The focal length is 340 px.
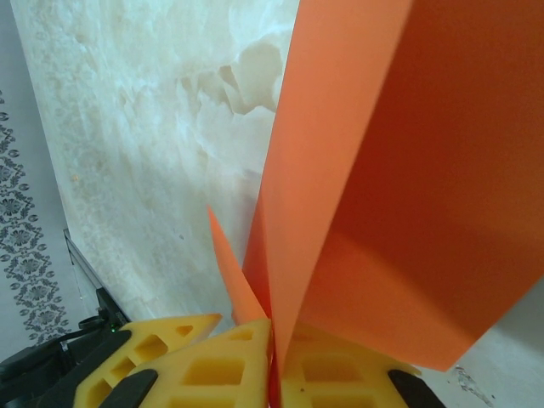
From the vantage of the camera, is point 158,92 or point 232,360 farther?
point 158,92

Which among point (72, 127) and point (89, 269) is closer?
point (72, 127)

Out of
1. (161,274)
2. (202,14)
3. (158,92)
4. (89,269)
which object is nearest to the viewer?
(202,14)

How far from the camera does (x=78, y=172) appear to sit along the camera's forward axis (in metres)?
0.402

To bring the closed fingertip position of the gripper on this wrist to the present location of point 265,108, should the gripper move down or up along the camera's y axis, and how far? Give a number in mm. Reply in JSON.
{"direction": "up", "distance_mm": 74}

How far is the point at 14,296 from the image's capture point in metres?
0.602

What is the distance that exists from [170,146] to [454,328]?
172mm

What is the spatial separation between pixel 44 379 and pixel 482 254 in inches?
16.03

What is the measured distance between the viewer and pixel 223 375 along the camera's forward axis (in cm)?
7.1

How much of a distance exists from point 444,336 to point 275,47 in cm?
10.9

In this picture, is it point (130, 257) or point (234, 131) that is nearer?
point (234, 131)

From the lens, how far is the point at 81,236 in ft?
1.641

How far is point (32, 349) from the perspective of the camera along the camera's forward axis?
1.129 ft

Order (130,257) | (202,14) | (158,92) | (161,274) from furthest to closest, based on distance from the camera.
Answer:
(130,257)
(161,274)
(158,92)
(202,14)

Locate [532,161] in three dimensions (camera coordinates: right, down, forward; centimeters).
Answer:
(5.5, -1.0, 7.0)

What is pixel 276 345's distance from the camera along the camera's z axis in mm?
75

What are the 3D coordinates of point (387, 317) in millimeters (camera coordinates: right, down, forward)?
(32, 31, 94)

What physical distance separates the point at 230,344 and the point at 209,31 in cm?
13.1

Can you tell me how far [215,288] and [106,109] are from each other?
0.577ft

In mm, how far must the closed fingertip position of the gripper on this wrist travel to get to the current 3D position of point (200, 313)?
157

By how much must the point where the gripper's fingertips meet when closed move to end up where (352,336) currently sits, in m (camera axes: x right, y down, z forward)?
(0.023, 0.003, 0.006)

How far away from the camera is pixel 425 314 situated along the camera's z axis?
9.2 centimetres

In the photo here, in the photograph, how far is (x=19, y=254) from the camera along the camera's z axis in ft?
1.926

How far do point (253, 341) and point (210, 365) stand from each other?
0.011 metres

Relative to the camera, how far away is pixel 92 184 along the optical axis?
0.368 metres

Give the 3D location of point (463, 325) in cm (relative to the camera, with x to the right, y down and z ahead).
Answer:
(5.3, 3.3, 9.2)

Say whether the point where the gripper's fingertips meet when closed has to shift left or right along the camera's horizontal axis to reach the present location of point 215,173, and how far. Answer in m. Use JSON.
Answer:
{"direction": "left", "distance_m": 0.030}
